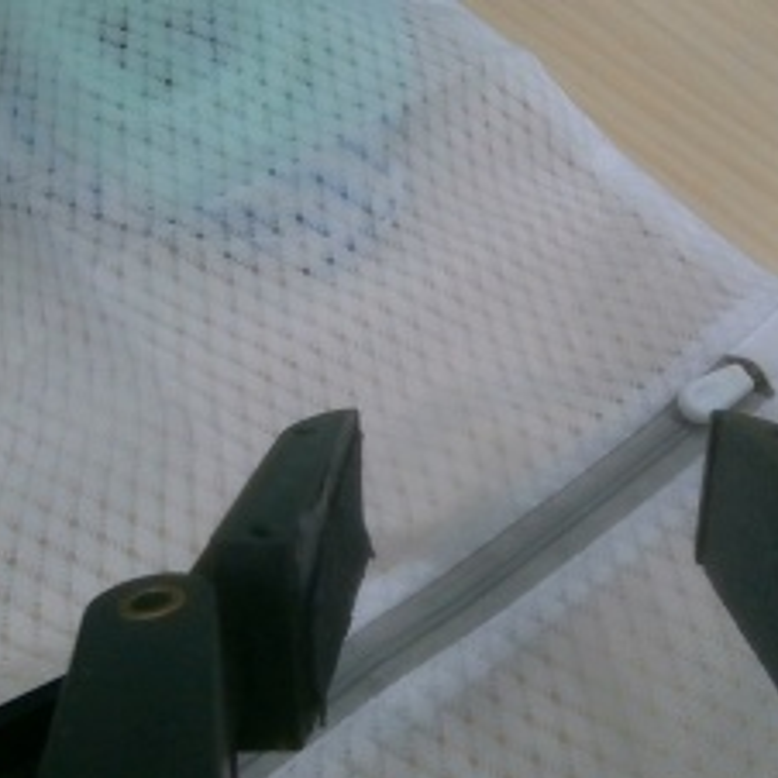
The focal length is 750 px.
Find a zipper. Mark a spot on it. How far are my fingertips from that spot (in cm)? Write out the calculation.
Where the fingertips would meet: pixel (522, 456), depth ≈ 11.2 cm
Zipper: pixel (473, 593), depth ≈ 16.1 cm
Ahead = object depth − fingertip depth = 16.1 − 11.2 = 4.9 cm
Right of the fingertips ≈ -0.7 cm
Down from the fingertips ≈ 3.2 cm
Total distance = √(ahead² + right² + down²) = √(4.9² + (-0.7)² + 3.2²) = 5.9 cm
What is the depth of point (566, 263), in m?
0.204
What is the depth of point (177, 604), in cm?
6.7
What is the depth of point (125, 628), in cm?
6.4
